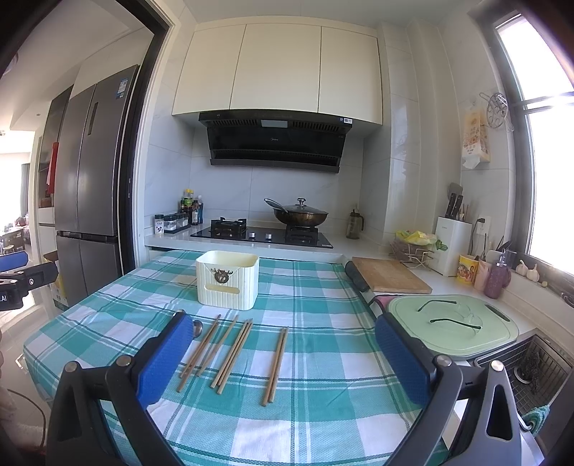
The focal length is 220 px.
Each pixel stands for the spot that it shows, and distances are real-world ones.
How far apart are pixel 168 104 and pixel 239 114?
455 mm

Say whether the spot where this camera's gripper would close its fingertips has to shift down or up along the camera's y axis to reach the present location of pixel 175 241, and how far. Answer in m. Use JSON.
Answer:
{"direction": "up", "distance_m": 0.067}

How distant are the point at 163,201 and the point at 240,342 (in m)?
1.096

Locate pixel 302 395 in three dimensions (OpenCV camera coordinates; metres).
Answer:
(0.033, 0.245, 0.304)

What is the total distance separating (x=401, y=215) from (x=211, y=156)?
49.00 inches

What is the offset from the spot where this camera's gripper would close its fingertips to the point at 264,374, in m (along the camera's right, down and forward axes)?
(-0.035, 0.193, 0.222)

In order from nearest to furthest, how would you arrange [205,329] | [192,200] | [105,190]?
[205,329] → [105,190] → [192,200]

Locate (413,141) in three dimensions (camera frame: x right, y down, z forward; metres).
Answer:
(0.704, -0.572, 0.935)

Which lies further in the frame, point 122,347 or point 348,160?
point 348,160

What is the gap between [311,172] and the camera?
4.855 feet

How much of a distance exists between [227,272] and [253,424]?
37.1cm

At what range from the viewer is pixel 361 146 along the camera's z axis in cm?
141.4

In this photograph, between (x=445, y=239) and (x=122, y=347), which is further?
(x=445, y=239)

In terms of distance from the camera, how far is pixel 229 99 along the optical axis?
1021 mm

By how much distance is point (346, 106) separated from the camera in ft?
3.330

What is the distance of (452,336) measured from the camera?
33.4cm

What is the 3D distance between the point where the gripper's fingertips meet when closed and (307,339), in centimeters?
38.1

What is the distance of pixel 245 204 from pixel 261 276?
86.4cm

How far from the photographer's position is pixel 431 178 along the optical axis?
87.3 centimetres

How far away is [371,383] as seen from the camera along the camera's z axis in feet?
1.068

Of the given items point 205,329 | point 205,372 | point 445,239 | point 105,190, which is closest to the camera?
point 205,372

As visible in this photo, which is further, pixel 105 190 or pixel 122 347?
pixel 105 190

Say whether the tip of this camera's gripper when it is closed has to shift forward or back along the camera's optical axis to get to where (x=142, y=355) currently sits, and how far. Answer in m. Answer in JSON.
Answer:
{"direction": "back", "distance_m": 0.062}

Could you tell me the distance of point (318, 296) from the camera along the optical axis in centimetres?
68.5

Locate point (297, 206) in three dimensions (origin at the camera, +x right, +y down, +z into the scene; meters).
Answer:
(0.082, -0.236, 1.241)

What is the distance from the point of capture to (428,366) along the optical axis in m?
0.062

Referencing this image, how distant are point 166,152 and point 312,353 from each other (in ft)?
4.287
